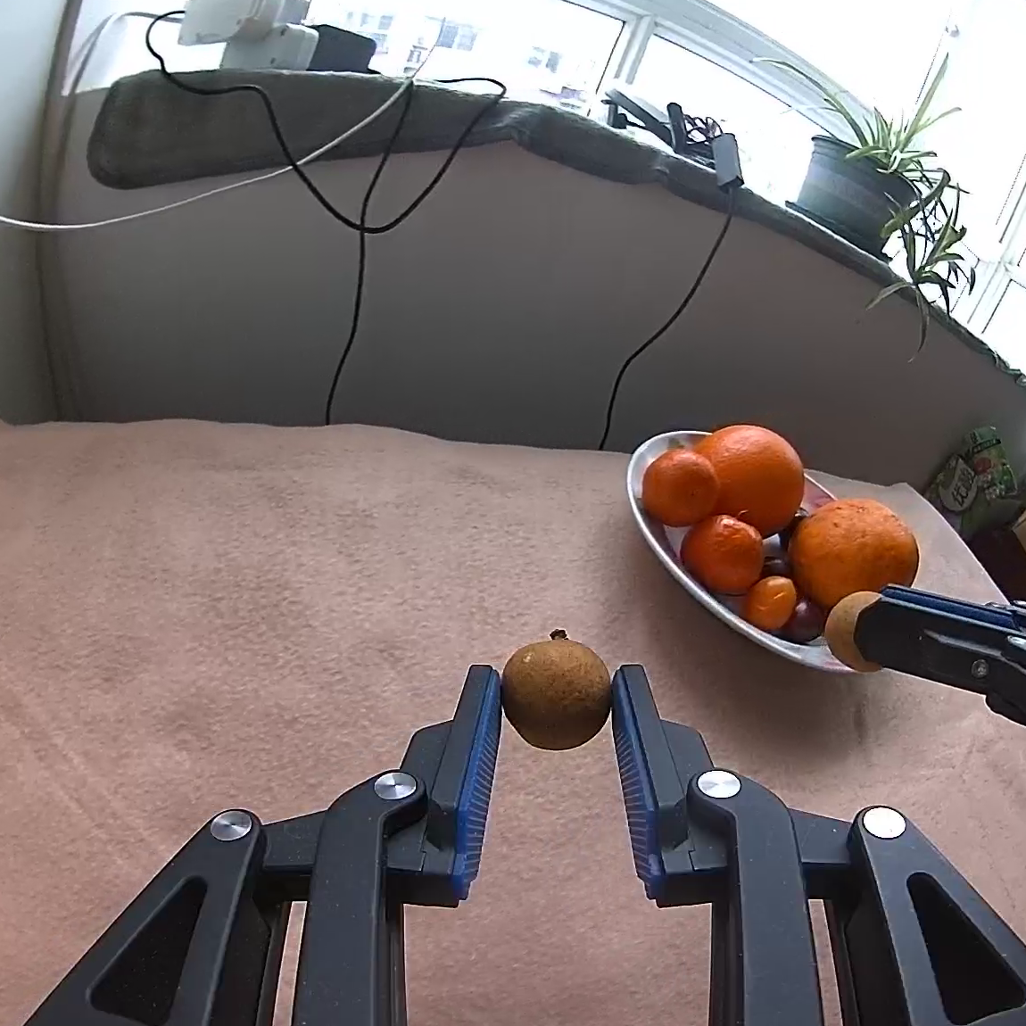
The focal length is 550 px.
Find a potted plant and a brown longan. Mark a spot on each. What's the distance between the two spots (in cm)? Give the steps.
Potted plant: at (881, 180), depth ~ 41.0 cm
Brown longan: at (555, 695), depth ~ 11.5 cm
Gap in the image plane ~ 53.6 cm
Depth gap = 41.0 - 11.5 = 29.5 cm
Total distance = sqrt(gap in the image plane**2 + depth gap**2) = sqrt(53.6**2 + 29.5**2) = 61.2 cm
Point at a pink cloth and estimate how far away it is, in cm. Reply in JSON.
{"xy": [211, 591], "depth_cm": 18.1}
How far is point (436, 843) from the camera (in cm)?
7.1
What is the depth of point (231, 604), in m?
0.18
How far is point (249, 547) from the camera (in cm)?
20.1
